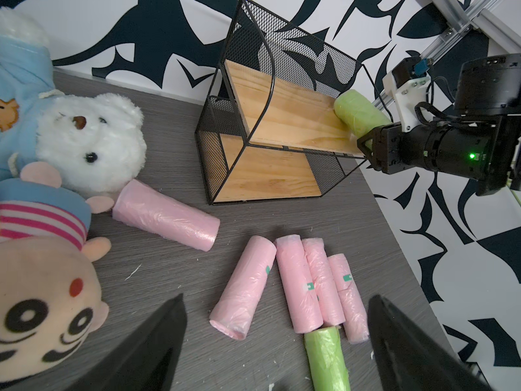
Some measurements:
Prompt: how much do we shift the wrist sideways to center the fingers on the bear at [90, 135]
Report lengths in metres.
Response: Around 0.206 metres left.

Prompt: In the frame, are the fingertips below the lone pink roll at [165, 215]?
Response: Yes.

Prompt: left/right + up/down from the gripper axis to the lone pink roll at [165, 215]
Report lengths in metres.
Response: It's 0.148 metres left and 0.080 metres down.

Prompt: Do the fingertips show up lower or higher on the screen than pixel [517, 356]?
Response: The fingertips are higher in the picture.

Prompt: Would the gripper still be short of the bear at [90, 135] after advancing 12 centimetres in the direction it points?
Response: yes

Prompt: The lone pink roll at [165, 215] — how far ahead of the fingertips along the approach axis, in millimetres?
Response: That'd be 192 millimetres.

